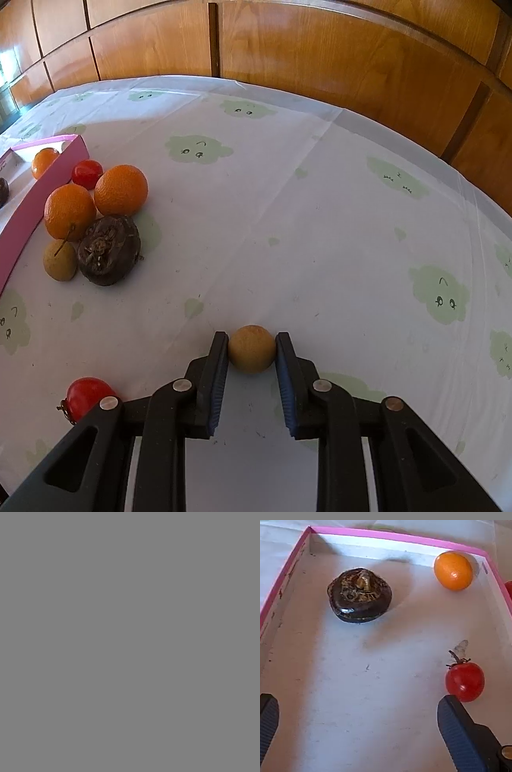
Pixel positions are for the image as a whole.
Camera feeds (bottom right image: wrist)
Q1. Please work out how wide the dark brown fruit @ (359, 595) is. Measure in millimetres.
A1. 45 millimetres.

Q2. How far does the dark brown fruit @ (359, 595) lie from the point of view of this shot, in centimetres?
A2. 19.1 centimetres.

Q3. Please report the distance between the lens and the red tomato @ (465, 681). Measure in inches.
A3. 6.0 inches.

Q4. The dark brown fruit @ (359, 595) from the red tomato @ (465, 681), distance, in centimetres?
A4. 9.3 centimetres.

